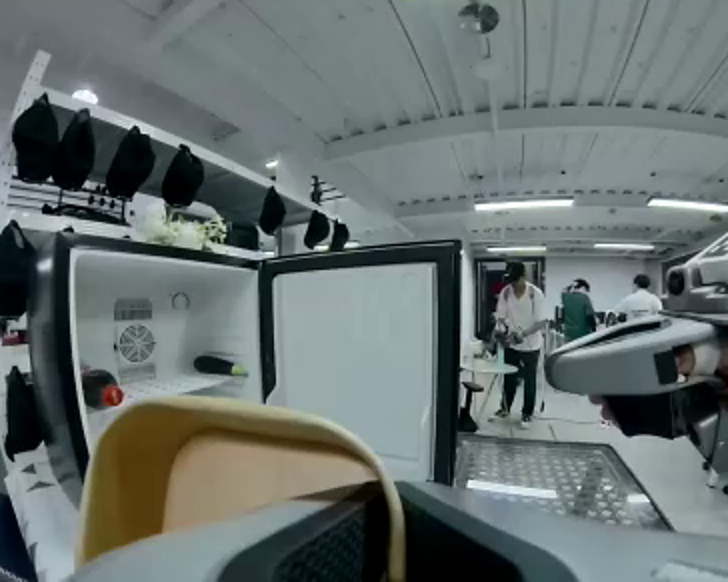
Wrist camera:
(1) Please tell me whether point (x=293, y=79) or point (x=235, y=477) is farther from the camera.
A. point (x=293, y=79)
B. point (x=235, y=477)
Solution: A. point (x=293, y=79)
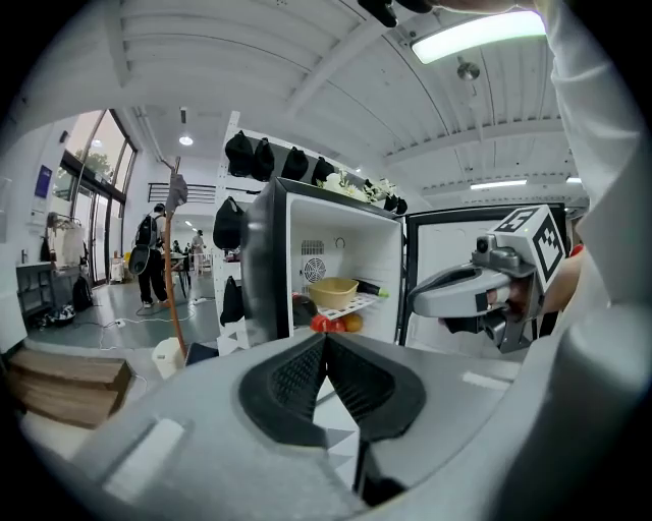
(2) Please tell me whether point (x=446, y=184) or point (x=324, y=213) is farther from the camera.
A. point (x=446, y=184)
B. point (x=324, y=213)
Solution: A. point (x=446, y=184)
